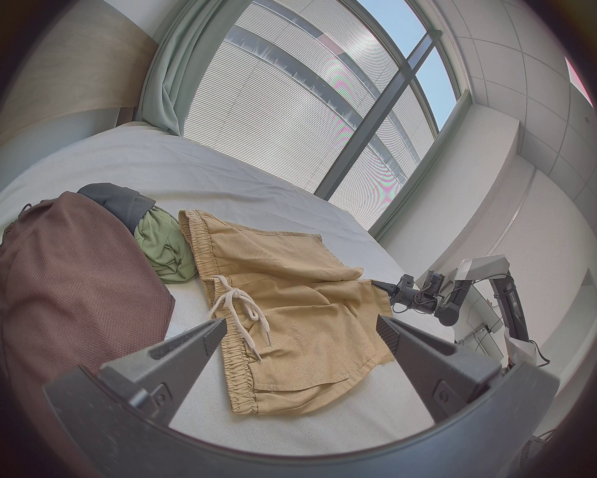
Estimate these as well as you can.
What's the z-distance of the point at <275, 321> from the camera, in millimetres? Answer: 232 millimetres
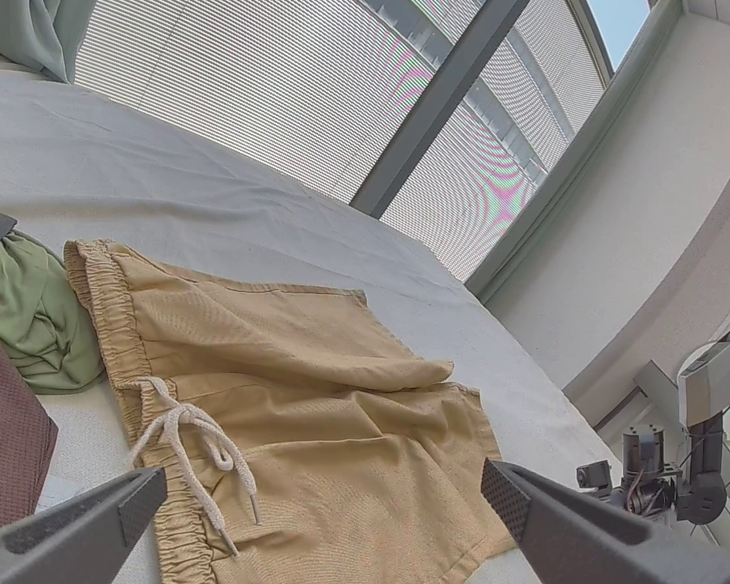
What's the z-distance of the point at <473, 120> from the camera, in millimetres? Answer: 1488 millimetres
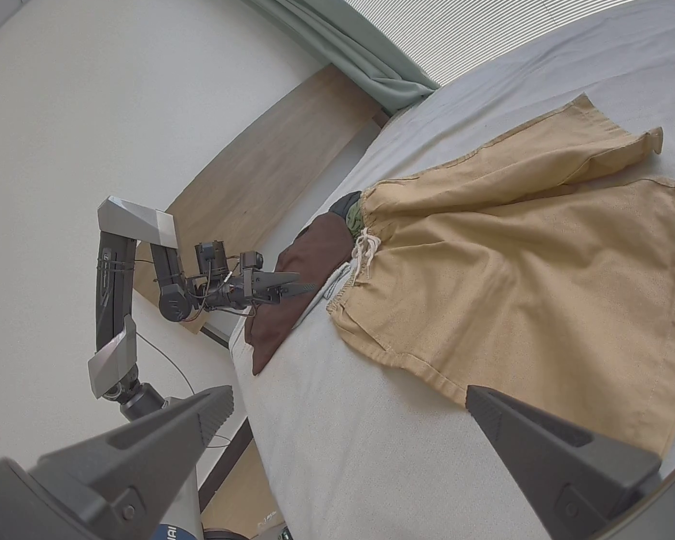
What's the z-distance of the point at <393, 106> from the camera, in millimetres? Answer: 1173 millimetres
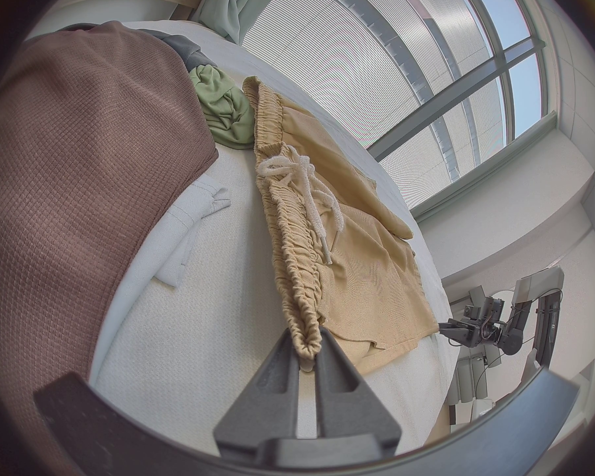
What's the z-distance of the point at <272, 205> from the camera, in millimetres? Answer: 120 millimetres
